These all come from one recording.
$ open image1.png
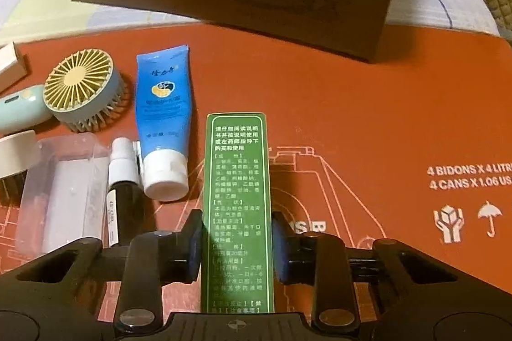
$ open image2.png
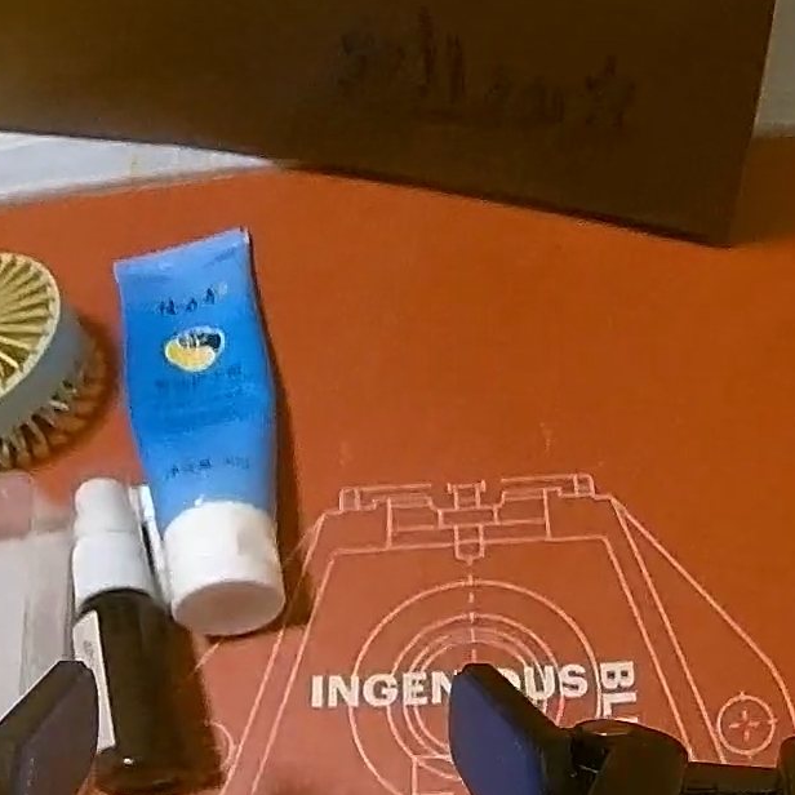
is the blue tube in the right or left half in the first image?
left
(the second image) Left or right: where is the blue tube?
left
